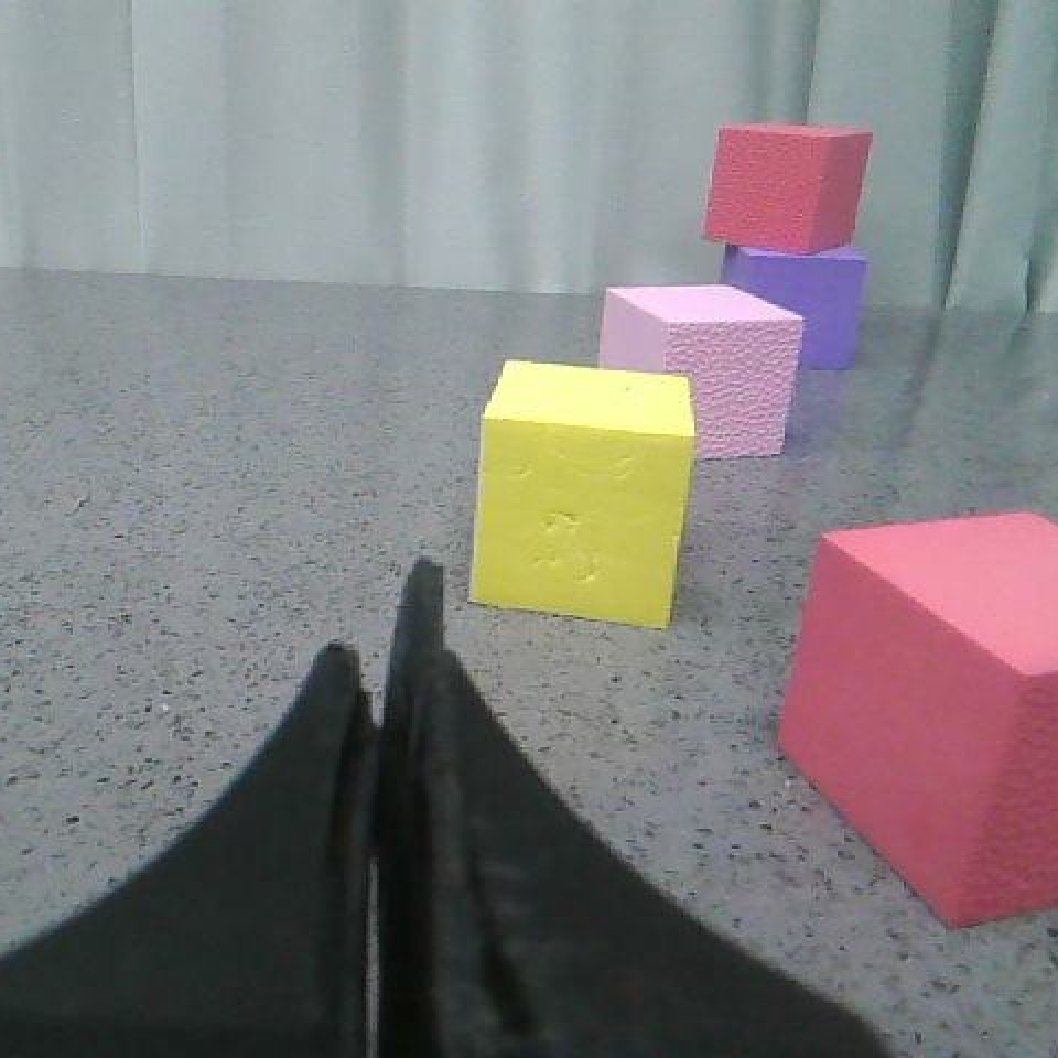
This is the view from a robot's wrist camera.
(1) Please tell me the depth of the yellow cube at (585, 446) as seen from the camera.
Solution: 30.7 centimetres
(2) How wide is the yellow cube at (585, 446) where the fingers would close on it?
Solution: 5.8 centimetres
